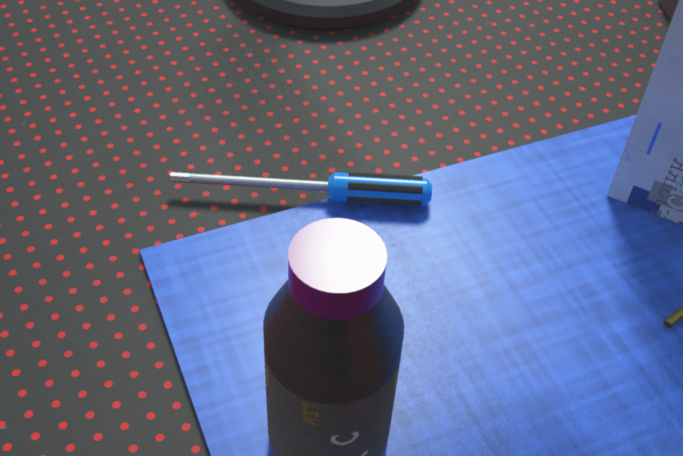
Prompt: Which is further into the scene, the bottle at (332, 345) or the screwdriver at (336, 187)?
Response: The screwdriver.

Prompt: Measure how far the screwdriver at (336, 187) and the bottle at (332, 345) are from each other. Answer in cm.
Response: 17.2 centimetres.

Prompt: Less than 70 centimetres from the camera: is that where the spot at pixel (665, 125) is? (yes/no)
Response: Yes.

